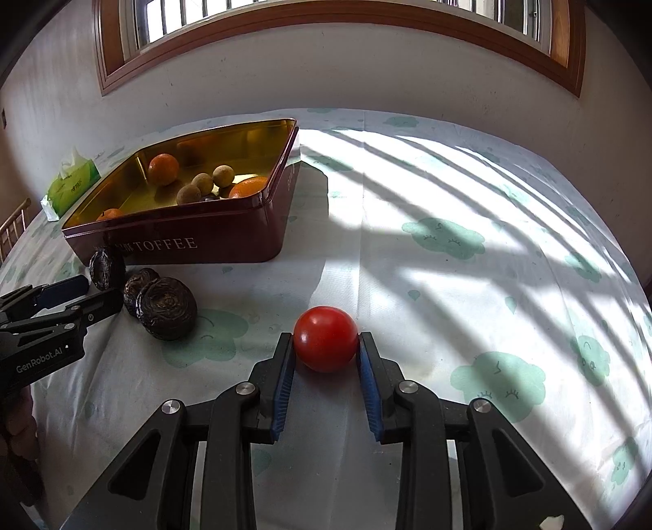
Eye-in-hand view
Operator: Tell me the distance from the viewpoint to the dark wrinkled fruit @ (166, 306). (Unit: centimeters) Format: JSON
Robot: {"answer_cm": 12.0}
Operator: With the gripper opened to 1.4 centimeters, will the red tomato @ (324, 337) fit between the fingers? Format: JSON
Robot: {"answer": false}
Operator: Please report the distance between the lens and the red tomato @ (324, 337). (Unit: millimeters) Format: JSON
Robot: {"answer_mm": 103}
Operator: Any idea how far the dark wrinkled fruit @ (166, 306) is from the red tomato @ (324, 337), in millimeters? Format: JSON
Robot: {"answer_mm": 91}
